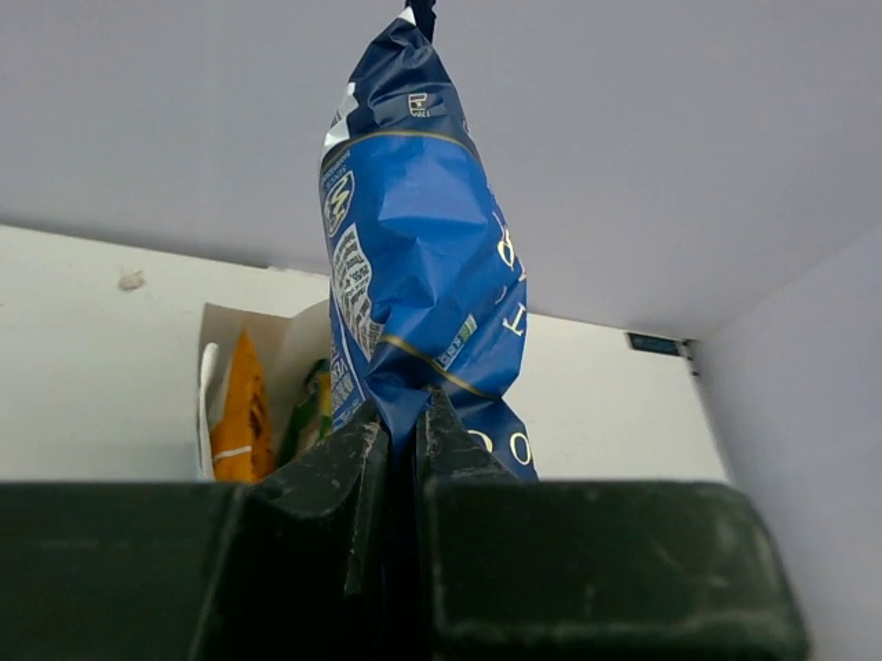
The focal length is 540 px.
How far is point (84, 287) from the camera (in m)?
0.60
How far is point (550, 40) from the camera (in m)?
0.47
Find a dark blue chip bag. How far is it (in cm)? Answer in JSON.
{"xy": [427, 269], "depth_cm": 12.3}
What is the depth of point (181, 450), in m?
0.55
